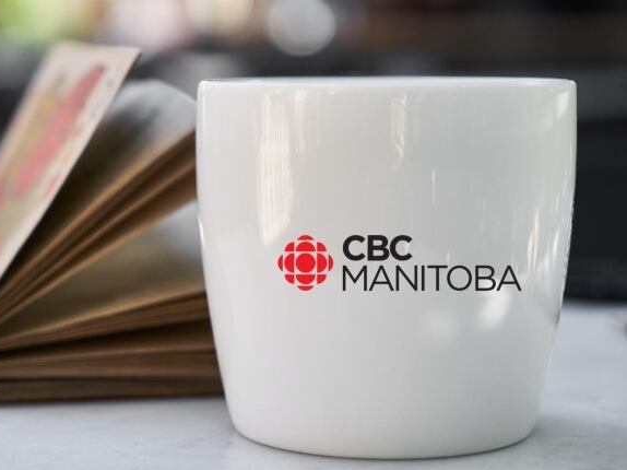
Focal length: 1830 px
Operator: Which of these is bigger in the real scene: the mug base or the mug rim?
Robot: the mug rim
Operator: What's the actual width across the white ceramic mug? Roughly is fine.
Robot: roughly 9 centimeters
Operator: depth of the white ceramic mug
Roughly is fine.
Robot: roughly 43 centimeters
